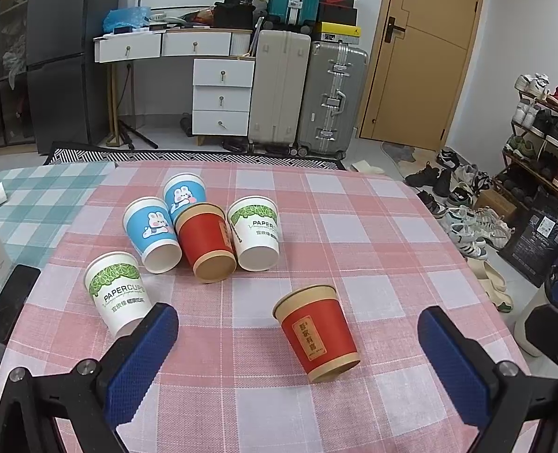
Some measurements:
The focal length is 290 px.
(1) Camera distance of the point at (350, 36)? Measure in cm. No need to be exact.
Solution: 165 cm
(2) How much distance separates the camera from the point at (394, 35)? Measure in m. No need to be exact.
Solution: 1.95 m
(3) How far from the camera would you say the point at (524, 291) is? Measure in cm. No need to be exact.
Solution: 130 cm
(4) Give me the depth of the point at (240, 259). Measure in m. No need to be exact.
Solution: 0.42 m
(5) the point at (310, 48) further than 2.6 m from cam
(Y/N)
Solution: N
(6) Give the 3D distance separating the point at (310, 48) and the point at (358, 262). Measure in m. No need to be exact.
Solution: 1.64 m
